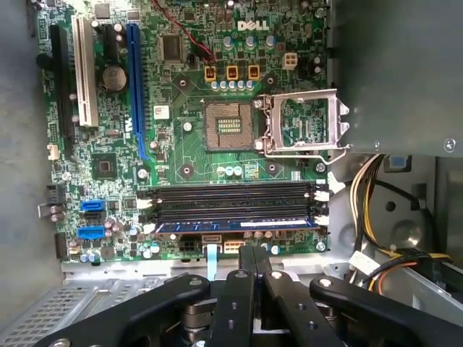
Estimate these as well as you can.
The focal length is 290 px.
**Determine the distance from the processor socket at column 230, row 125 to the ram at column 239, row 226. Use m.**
approx. 0.086 m

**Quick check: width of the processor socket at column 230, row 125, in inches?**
approx. 1.6 in

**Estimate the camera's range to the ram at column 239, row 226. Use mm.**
approx. 238 mm

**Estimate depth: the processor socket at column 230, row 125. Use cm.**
approx. 24.6 cm

